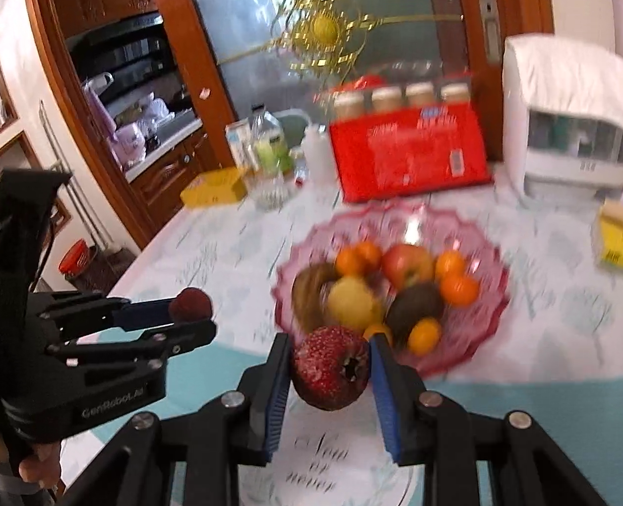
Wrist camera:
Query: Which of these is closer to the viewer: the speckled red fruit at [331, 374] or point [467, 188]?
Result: The speckled red fruit at [331, 374]
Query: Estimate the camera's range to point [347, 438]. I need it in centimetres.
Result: Approx. 26.8 cm
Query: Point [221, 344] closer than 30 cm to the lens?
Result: No
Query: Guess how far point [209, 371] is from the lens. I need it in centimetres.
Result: Approx. 37.4 cm
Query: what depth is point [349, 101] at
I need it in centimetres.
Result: Approx. 48.2 cm
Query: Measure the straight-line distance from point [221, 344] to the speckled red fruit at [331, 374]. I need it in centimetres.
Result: Approx. 34.6 cm
